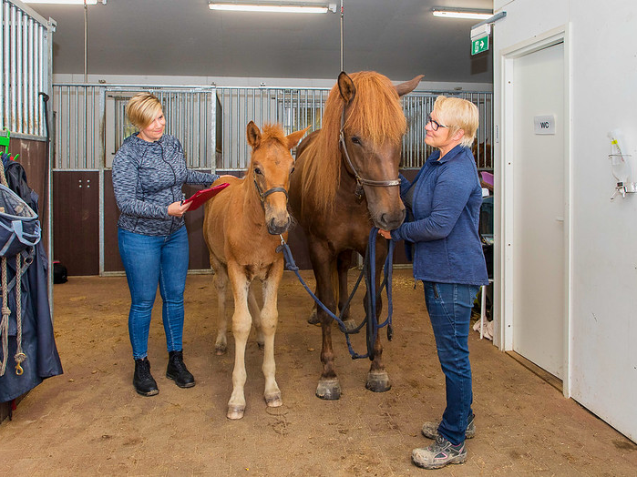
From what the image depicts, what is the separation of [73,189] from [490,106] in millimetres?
6237

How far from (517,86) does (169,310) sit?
8.38 feet

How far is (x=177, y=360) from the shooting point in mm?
2777

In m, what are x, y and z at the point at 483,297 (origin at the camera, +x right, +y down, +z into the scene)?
(1.19, 0.43, 3.55)

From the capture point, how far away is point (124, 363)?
3083mm

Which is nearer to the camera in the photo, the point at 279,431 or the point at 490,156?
the point at 279,431

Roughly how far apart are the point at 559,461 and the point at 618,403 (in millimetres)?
481

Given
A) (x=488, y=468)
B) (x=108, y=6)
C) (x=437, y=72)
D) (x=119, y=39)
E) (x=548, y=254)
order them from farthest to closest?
(x=437, y=72) > (x=119, y=39) > (x=108, y=6) > (x=548, y=254) > (x=488, y=468)

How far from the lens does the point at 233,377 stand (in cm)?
241

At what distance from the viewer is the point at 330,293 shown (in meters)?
2.69

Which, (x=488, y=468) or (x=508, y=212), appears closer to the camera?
(x=488, y=468)

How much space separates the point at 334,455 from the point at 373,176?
119 centimetres

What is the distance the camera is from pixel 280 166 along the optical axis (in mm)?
2111

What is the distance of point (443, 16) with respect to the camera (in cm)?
609

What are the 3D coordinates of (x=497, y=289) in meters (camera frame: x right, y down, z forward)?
(1.20, 0.34, 3.31)

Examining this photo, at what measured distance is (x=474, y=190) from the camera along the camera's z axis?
190 centimetres

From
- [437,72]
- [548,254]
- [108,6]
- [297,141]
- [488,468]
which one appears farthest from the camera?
[437,72]

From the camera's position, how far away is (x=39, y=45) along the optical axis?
250cm

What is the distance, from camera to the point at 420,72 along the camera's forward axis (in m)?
8.63

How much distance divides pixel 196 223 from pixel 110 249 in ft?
3.64

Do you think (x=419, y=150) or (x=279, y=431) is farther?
(x=419, y=150)

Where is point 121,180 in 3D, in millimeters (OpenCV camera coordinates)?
(-987, -290, 2392)

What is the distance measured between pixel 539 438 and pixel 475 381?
0.63m
